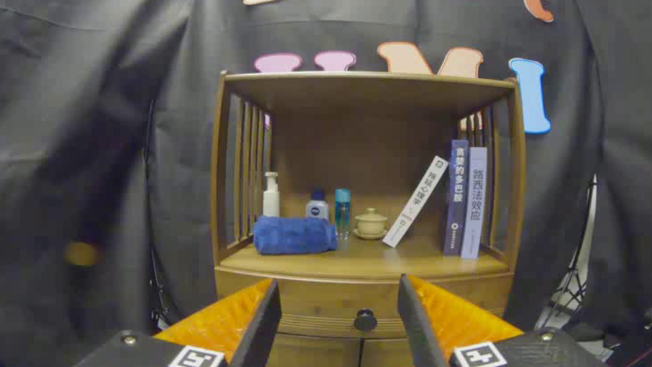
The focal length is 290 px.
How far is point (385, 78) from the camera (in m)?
0.492
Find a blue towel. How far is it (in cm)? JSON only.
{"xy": [282, 234], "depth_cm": 55.8}
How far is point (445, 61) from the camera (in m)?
0.859
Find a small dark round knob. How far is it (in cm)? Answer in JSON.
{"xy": [365, 319], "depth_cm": 39.0}
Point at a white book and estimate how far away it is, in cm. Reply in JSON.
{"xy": [432, 176], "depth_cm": 62.0}
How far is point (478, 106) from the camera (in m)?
0.625
